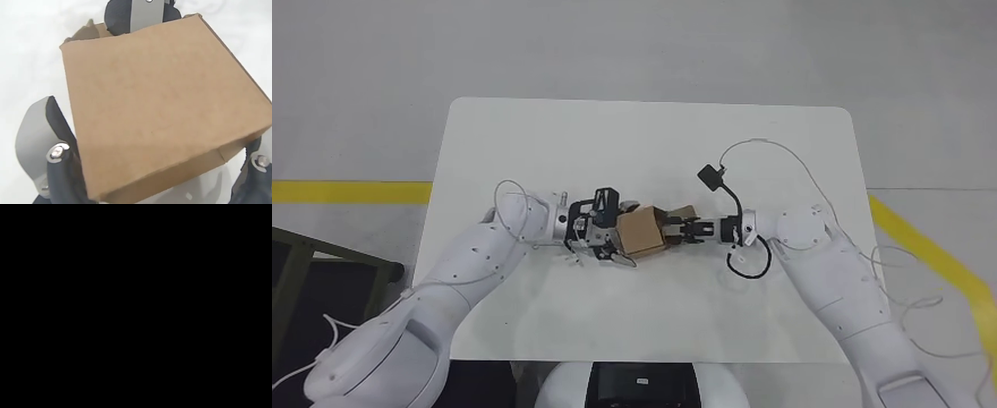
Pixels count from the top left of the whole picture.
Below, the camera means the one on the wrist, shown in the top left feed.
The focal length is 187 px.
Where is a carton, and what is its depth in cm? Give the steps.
Location: (166, 95)
Endpoints: (75, 129), (259, 87)
Apparent size = sqrt((259 - 75)^2 + (129 - 87)^2) = 189 px
True size ≈ 8.5 cm
Depth = focal length * true size / apparent size = 187 * 8.5 / 189 = 8.4 cm
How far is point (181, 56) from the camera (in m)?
0.099
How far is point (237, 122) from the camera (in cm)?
7.8
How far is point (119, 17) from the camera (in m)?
0.128
